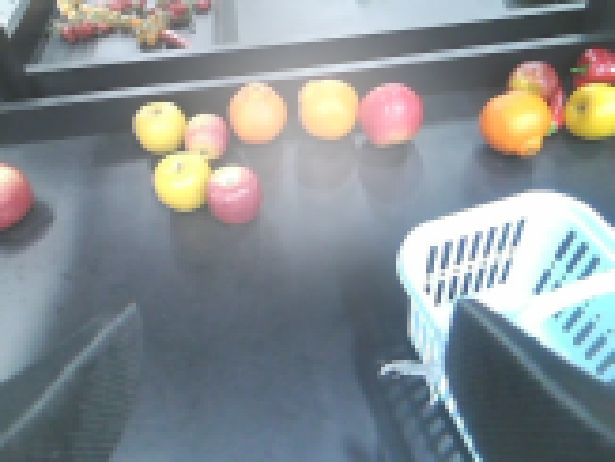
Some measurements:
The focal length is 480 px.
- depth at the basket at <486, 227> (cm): 47.2
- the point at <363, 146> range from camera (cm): 75.9
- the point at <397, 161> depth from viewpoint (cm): 73.3
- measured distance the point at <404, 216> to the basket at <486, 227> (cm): 19.5
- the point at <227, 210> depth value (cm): 62.7
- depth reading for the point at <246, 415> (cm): 50.3
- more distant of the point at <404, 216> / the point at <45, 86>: point at <45, 86>
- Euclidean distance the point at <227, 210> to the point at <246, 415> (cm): 25.0
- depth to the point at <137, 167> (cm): 75.3
